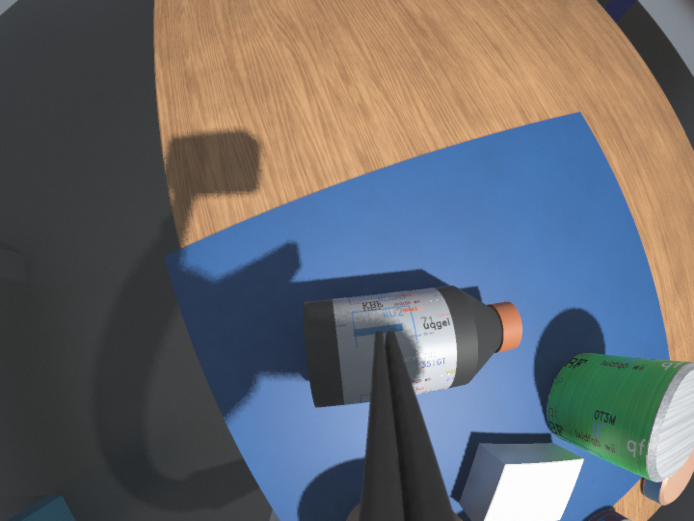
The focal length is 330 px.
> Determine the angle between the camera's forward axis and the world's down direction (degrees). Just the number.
9
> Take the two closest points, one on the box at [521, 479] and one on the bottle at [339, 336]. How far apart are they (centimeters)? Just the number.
6.2
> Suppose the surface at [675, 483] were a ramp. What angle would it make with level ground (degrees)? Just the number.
0
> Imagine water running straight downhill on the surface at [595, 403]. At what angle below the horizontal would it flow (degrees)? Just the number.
90
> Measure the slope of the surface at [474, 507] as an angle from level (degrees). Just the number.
90
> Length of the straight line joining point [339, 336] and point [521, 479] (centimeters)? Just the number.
15.5
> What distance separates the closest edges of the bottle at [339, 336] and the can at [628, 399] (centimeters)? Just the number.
6.6
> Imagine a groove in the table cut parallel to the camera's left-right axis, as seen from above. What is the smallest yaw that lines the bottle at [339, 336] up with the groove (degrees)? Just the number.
6
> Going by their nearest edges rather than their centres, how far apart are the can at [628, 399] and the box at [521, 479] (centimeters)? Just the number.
0.5
